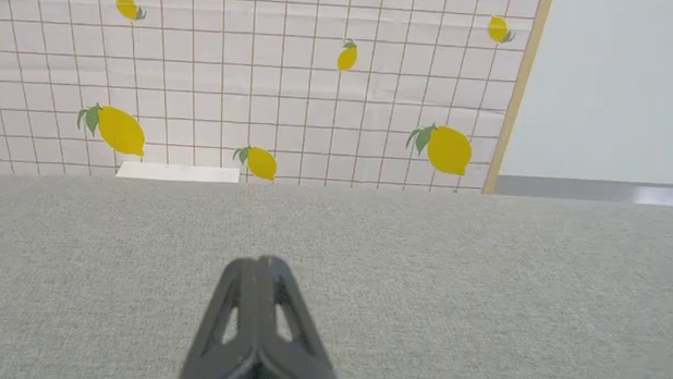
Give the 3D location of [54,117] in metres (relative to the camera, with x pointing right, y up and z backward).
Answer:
(-0.506, 0.136, -0.900)

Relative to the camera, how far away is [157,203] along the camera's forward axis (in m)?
0.406

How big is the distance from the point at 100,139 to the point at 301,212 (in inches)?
26.17

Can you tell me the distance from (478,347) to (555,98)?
1.013m

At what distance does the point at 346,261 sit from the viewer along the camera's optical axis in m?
0.357

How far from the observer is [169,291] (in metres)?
0.305

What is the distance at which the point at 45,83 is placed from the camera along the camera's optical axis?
870mm

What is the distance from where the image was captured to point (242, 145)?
3.191ft

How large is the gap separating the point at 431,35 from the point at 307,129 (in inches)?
9.84

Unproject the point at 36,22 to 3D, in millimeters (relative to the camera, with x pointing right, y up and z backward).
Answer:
(-490, 280, -821)

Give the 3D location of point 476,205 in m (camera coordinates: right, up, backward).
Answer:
(0.114, -0.014, -0.468)

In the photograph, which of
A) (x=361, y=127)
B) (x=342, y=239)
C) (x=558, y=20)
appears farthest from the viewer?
(x=558, y=20)

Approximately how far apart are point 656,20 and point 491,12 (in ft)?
1.413

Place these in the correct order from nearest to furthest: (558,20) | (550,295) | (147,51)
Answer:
(550,295) < (147,51) < (558,20)

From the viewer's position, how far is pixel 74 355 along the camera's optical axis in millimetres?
250

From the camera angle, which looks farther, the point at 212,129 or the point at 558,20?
the point at 558,20

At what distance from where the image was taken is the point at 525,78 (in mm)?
981

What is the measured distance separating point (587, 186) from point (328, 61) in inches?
28.70

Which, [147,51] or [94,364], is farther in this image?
[147,51]

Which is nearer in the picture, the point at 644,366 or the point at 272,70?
the point at 644,366

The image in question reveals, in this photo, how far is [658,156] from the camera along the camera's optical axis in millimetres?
1302

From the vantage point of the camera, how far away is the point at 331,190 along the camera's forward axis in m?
0.472

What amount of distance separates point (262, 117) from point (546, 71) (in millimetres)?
594
